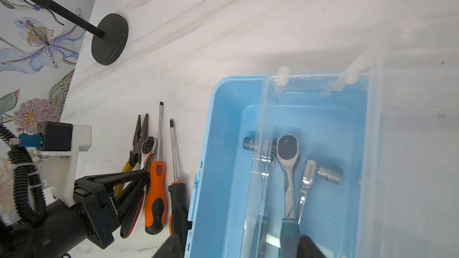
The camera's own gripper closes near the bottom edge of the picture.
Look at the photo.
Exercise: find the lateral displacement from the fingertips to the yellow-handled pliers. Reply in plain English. 0.172 meters left, roughly.
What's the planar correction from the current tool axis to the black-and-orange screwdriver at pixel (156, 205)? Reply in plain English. It's 0.116 meters left and 0.139 meters down in the gripper's frame.
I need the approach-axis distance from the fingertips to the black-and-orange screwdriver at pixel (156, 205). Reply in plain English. Looks like 0.166 meters.
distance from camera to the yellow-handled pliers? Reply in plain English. 0.373 meters.
